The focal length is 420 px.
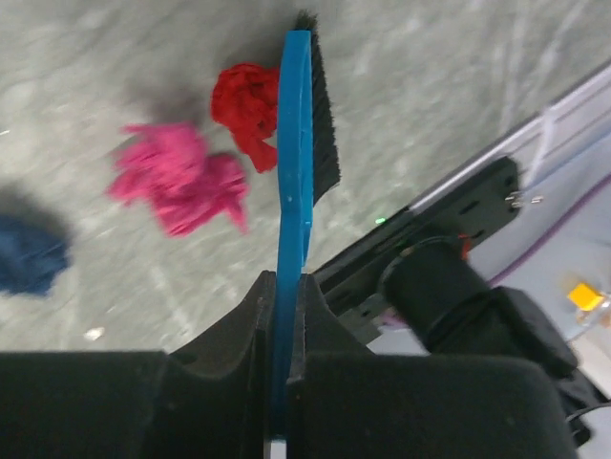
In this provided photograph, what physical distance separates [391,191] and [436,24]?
0.101 metres

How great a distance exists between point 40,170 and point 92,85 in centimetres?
4.4

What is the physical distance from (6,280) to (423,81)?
0.221 metres

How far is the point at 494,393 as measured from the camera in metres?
0.031

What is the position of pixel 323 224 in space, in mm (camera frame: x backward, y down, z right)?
(-260, -3, 11)

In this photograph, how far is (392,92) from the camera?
0.219m

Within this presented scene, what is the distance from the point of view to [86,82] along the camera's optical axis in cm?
15.8

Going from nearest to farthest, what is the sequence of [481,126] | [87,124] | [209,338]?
[209,338] → [87,124] → [481,126]

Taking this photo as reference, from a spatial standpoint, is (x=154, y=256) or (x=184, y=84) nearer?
(x=184, y=84)

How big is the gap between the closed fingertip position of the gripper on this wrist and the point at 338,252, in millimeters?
139

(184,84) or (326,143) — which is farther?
(326,143)

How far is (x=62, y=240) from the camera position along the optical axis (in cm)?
19.3

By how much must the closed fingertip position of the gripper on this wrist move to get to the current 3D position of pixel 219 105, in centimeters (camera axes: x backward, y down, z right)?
(-2.9, -7.1, -3.1)

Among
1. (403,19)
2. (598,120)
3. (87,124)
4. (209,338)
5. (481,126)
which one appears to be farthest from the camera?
(598,120)

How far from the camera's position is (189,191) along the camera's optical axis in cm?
18.3

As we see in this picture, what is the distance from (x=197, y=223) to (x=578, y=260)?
0.462 m

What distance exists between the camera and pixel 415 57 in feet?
0.694

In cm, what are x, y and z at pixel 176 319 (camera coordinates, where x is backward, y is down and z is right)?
(-26.1, 5.7, -8.2)

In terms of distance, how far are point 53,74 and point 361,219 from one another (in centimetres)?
18.5

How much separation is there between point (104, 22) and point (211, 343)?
13.0 cm

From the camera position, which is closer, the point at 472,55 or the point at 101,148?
the point at 101,148

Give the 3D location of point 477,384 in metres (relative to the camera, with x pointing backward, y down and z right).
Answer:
(-0.032, 0.012, 0.013)

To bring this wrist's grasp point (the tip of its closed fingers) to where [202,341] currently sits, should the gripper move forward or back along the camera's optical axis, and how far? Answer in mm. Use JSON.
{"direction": "back", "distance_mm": 65}

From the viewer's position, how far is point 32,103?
0.508ft

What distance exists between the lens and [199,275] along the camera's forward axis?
0.246 metres

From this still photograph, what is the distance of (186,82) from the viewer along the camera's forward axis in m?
0.173

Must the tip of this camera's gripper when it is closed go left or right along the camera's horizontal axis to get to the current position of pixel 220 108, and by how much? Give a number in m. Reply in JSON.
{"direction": "left", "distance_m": 0.031}
